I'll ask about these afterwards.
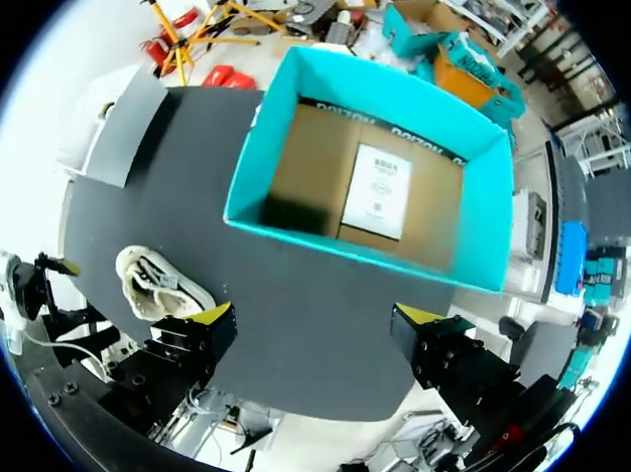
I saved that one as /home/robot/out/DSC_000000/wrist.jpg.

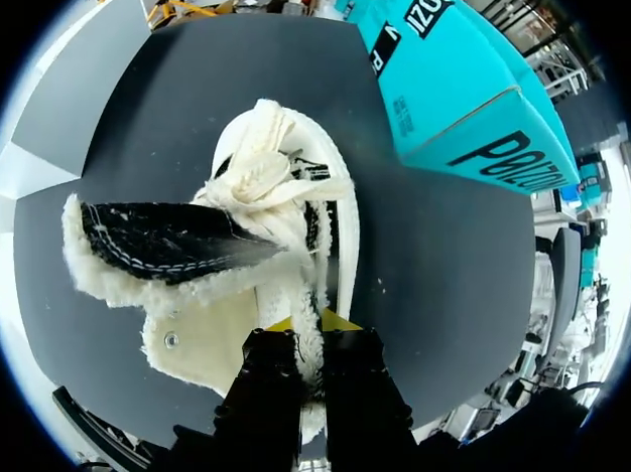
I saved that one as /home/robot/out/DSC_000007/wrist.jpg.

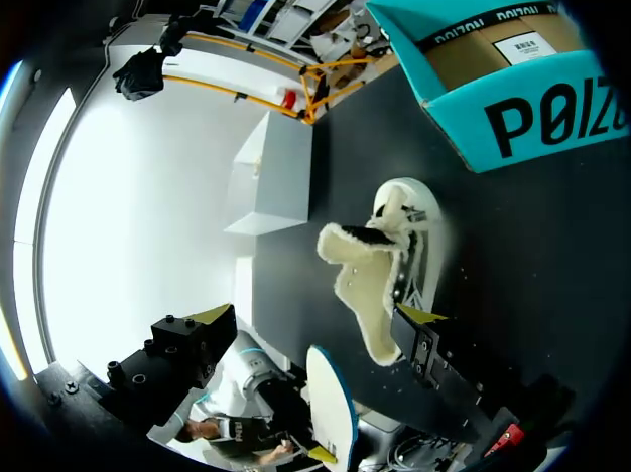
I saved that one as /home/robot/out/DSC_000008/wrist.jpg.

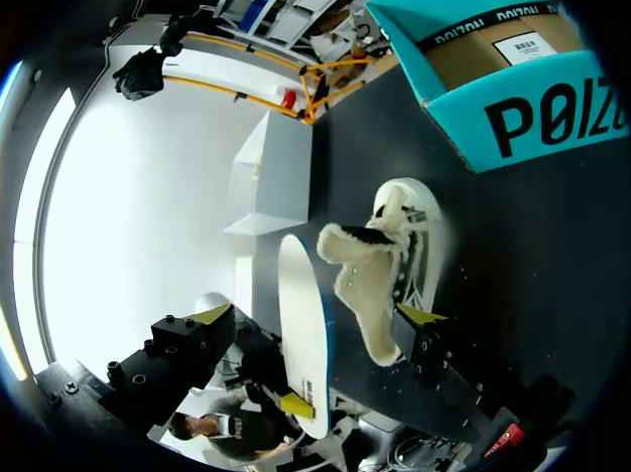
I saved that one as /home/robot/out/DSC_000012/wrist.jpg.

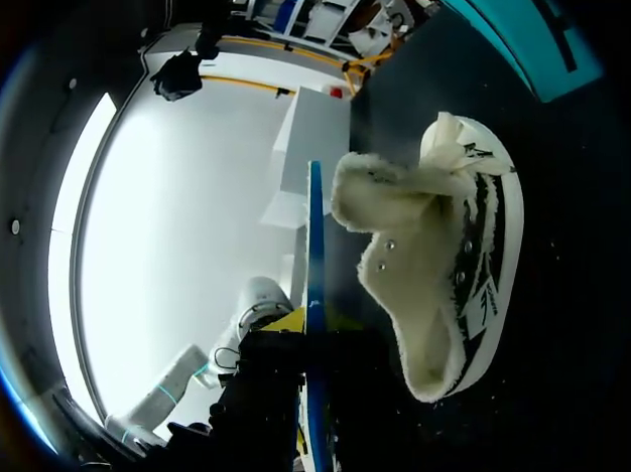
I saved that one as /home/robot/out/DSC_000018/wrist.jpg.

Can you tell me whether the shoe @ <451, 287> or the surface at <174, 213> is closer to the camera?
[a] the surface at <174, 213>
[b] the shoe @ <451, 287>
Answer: b
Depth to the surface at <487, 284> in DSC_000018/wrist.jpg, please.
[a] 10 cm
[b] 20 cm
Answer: a
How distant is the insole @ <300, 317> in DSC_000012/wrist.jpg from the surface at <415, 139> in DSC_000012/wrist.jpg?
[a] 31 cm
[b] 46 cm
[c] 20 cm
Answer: a
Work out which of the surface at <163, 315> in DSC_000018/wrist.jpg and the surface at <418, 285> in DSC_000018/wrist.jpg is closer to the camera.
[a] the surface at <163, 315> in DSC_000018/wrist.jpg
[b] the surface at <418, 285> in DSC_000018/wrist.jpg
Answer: b
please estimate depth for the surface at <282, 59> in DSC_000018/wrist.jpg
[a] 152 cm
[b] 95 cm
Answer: a
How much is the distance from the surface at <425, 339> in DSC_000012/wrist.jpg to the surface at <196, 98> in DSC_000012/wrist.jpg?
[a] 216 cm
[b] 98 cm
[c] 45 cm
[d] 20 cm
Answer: a
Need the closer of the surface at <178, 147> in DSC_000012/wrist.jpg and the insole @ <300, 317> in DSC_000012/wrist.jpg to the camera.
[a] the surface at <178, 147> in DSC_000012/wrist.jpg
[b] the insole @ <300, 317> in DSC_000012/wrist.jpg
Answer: b
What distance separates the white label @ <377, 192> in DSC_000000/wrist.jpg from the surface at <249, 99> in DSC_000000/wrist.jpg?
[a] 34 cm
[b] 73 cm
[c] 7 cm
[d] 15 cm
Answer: a
